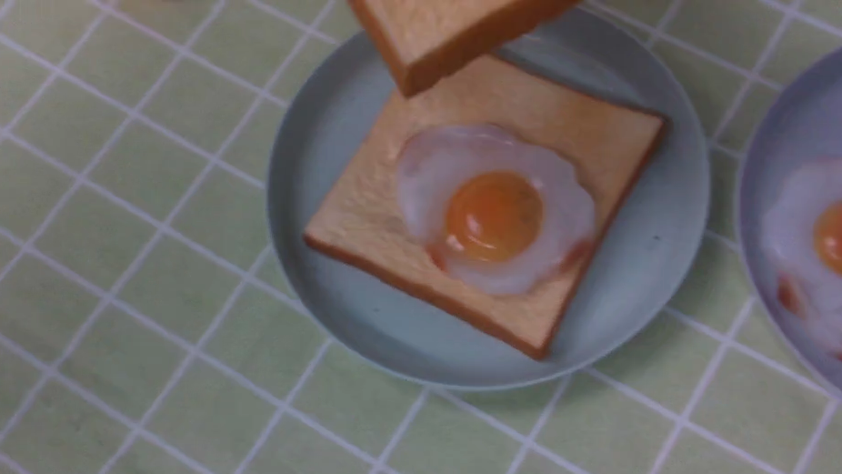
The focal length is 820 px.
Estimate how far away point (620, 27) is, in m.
0.364
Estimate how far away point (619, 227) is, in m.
0.360
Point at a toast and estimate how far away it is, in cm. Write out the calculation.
Pixel: (602, 135)
Edges: (373, 125), (601, 239)
Size in pixels = √((601 − 373)² + (239 − 125)²) = 255 px
True size ≈ 11.1 cm
Distance from the camera = focal length × true size ÷ size in pixels = 820 × 11.1 ÷ 255 = 35.7 cm
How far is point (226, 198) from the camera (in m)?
0.379
